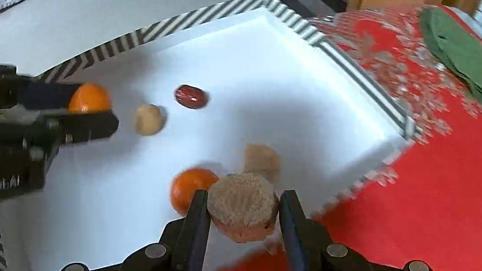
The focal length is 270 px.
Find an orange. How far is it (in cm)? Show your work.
Pixel: (194, 179)
Edges: (171, 205), (205, 168)
Span in pixels = sqrt((205 - 171)^2 + (205 - 168)^2) = 50 px
Real span: about 3.2 cm
Depth = focal length * real span / span in pixels = 270 * 3.2 / 50 = 17.3 cm
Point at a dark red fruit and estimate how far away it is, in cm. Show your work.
Pixel: (189, 97)
Edges: (174, 91), (207, 102)
Span in pixels = sqrt((207 - 174)^2 + (102 - 91)^2) = 35 px
Real span: about 3.0 cm
Depth = focal length * real span / span in pixels = 270 * 3.0 / 35 = 23.1 cm
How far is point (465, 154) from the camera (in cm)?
20.8
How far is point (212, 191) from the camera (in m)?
0.116
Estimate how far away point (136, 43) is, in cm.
25.2
